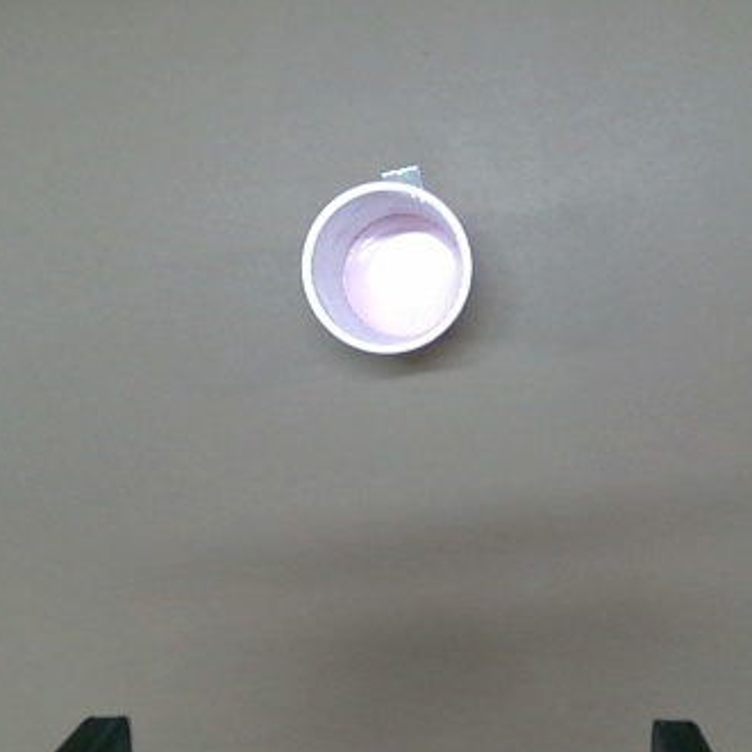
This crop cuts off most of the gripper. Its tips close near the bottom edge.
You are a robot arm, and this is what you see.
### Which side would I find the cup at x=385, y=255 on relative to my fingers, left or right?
left

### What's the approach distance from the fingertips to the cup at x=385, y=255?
approximately 395 mm

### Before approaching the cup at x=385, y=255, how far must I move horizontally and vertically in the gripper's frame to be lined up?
left: 31 mm and up: 122 mm

